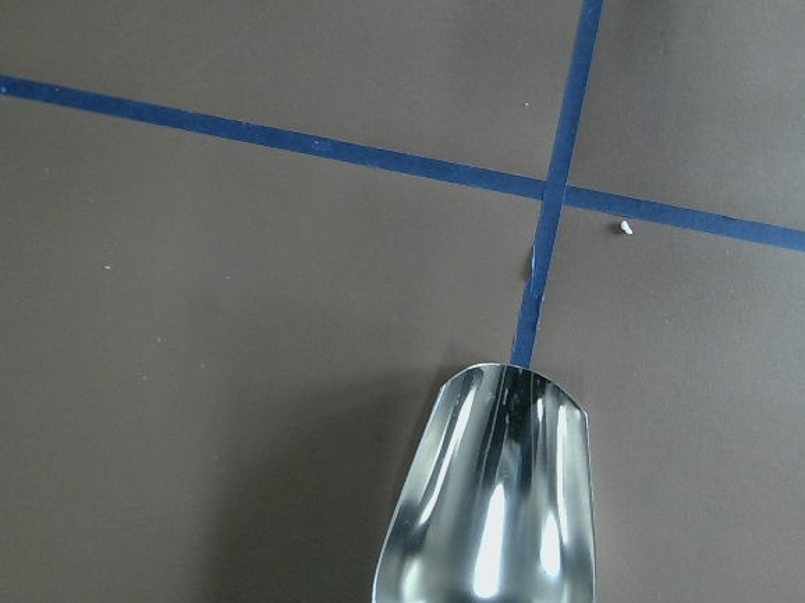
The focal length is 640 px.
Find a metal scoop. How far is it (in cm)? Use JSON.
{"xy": [493, 518], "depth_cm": 29.0}
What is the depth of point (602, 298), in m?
0.322
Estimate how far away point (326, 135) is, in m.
0.327
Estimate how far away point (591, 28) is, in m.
0.326
